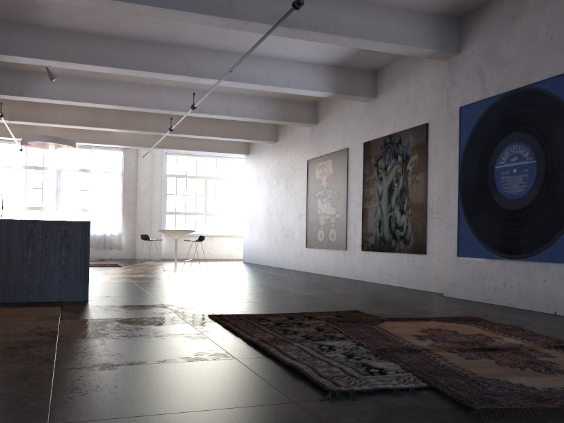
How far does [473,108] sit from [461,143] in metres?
0.52

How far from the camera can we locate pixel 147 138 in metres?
18.5

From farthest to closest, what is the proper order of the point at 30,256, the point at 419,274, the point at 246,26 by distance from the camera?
the point at 419,274
the point at 246,26
the point at 30,256

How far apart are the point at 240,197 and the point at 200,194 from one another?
1496 millimetres

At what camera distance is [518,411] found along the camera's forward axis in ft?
9.11

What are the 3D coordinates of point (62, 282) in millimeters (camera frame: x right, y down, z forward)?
(-2598, 850, 7239)

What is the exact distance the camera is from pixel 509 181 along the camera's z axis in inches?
291

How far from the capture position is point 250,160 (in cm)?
1930

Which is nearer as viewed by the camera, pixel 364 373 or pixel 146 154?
pixel 364 373

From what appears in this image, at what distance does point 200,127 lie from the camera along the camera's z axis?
16113mm

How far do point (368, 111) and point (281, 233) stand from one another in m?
5.50

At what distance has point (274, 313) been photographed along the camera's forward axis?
251 inches

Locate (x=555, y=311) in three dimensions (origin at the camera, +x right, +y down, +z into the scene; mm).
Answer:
(3070, 1128, 6597)

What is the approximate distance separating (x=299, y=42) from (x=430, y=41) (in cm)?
231

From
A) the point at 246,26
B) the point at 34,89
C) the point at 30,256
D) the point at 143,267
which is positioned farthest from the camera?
the point at 143,267

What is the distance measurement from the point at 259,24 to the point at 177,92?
5756mm

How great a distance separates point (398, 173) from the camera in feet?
34.3

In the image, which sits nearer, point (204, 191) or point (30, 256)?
point (30, 256)

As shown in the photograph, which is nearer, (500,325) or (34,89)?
(500,325)

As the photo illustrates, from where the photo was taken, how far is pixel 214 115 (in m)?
13.4

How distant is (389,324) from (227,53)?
650cm

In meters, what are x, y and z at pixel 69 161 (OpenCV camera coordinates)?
(-7.04, -1.66, 20.36)

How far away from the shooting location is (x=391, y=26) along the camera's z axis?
8.19m
